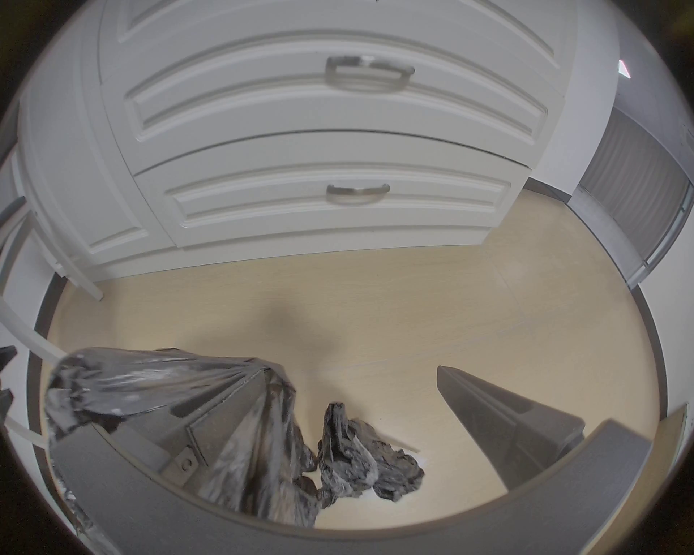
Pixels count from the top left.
Find the distance between the spot at x=326, y=348 and the camera. Answer: approximately 31.0 cm
Please identify which of the spot at x=254, y=161 and the spot at x=317, y=213 is nearest the camera. Answer: the spot at x=254, y=161
Find out if the spot at x=424, y=249 is farther than 30 cm from the camera
Write 1 for yes and 0 for no. Answer: 1
